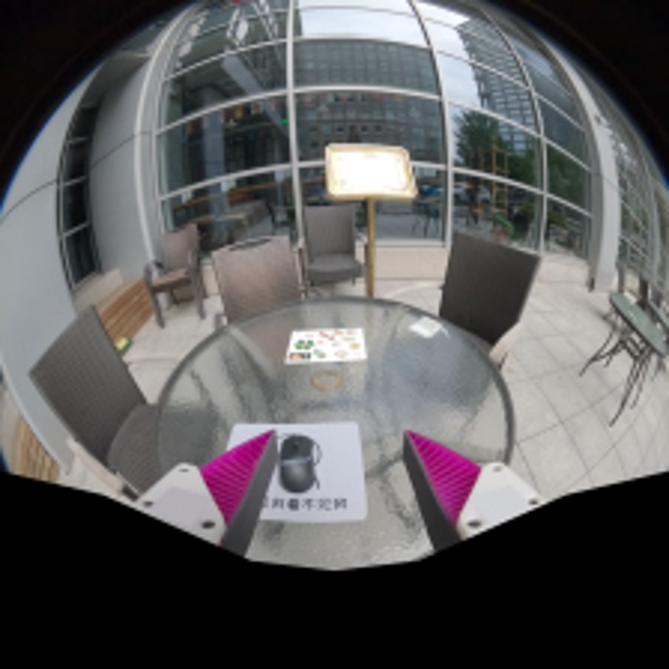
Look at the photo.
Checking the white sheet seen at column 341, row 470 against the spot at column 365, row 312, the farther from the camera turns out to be the spot at column 365, row 312.
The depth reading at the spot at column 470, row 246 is 4.0 feet.
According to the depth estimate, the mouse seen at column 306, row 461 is 1.3 feet from the camera.
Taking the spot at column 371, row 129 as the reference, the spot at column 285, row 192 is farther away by 1.7 feet.
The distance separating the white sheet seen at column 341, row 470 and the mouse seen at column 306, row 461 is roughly 0.2 feet.
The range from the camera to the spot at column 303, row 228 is 8.6 feet.
